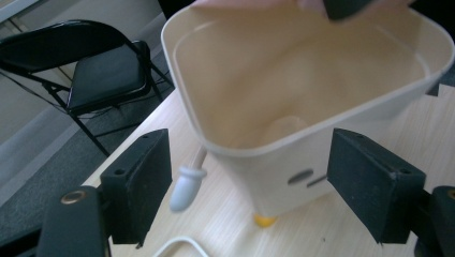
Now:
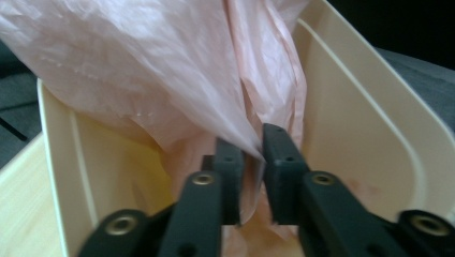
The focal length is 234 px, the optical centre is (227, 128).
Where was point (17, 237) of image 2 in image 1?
hidden
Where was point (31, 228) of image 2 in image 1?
hidden
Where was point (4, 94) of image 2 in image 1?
[101, 126]
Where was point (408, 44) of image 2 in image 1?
out of view
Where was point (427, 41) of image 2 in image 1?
out of view
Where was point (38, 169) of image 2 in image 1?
hidden
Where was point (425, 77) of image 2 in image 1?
out of view
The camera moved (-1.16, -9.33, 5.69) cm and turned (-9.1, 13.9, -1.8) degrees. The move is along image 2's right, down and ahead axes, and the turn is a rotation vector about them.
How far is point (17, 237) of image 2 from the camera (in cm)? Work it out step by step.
Same point in image 1: hidden, so can't triangulate
Depth ~ 34.8 cm
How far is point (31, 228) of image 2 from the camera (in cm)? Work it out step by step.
Same point in image 1: hidden, so can't triangulate
Depth ~ 35.3 cm
